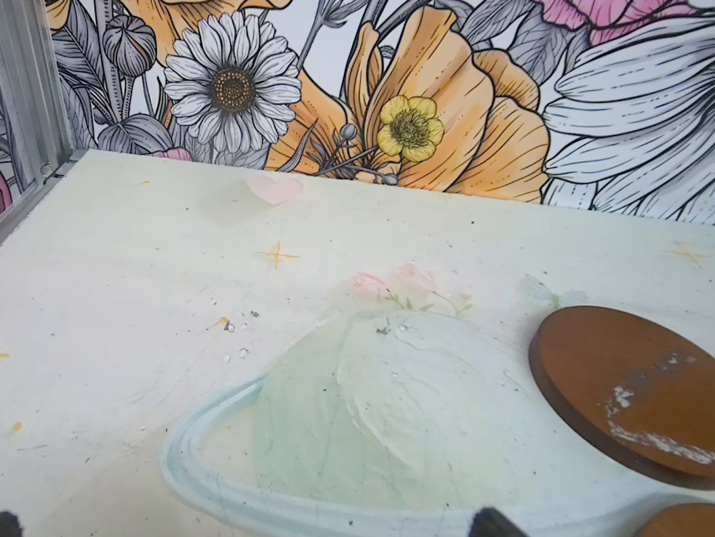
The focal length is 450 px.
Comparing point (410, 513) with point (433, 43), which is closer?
point (410, 513)

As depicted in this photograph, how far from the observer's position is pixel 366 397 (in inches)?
9.93

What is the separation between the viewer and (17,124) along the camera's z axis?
0.377 metres

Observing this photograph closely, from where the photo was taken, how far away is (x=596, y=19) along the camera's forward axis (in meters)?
0.409

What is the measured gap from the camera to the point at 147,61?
15.64 inches

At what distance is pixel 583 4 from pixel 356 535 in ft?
1.291

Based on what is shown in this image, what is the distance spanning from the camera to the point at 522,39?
41.3 centimetres

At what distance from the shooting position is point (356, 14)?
0.392 metres

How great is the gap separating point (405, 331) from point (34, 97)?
1.279ft

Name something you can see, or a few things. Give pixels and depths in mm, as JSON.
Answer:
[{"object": "brown discs", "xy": [648, 394], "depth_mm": 286}, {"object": "printed planet", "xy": [374, 430], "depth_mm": 237}]

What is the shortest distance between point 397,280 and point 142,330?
178 millimetres

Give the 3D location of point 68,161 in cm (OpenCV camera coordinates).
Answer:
(-30.0, -10.5, 42.2)

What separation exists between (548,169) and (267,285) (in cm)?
30.4

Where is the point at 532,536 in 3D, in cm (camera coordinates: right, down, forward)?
(7.2, 10.8, 21.8)

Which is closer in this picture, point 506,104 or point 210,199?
point 210,199

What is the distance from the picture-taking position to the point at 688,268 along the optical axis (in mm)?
422

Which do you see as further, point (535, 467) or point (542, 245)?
point (542, 245)

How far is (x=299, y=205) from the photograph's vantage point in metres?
0.392
